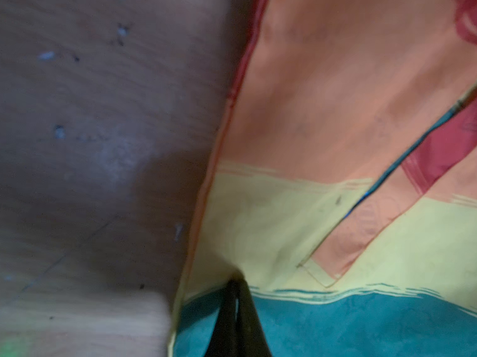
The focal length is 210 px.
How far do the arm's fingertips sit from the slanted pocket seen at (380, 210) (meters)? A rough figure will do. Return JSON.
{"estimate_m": 0.07}
